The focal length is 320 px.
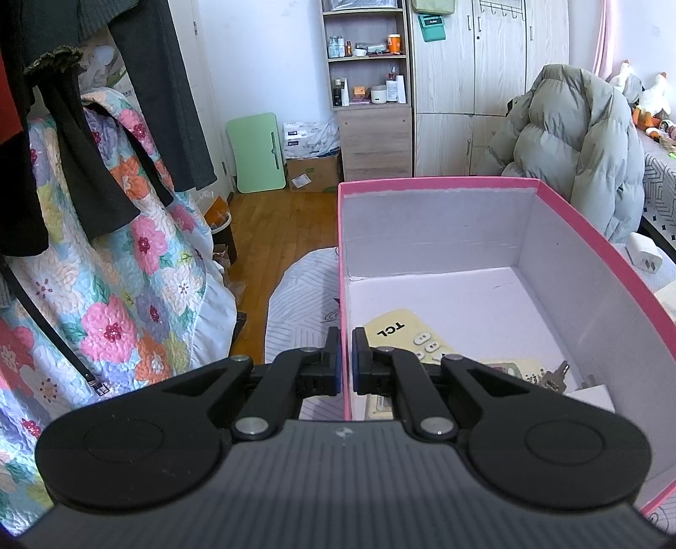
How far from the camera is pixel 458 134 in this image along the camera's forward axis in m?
1.762

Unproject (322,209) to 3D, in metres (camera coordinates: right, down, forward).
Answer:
(-0.124, -0.317, 1.974)

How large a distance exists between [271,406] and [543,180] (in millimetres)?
1067

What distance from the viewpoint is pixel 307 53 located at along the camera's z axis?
1722 millimetres

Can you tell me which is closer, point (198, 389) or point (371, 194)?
point (198, 389)

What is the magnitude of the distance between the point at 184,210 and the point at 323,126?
127.9cm

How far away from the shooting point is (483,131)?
5.690 feet

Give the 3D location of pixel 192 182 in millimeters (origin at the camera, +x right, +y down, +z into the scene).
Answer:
(-378, -197, 723)

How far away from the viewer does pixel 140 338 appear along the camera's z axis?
61.5cm

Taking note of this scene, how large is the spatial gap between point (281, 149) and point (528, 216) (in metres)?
2.109

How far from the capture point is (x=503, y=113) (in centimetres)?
164.8

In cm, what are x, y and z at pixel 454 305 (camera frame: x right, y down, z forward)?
(10.8, 4.4, 29.0)

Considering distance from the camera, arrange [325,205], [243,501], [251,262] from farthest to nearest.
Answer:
1. [325,205]
2. [251,262]
3. [243,501]

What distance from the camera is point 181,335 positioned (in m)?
0.866

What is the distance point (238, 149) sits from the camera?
7.030 ft

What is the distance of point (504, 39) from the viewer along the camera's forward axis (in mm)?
1350

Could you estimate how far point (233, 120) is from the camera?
2009mm

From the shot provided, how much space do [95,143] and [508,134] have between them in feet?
4.662

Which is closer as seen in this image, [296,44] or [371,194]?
[371,194]

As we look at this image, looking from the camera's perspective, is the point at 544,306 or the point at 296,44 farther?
the point at 296,44

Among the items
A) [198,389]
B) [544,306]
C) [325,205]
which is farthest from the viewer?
[325,205]

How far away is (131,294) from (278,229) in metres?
1.197

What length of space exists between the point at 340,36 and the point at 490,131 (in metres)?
1.120
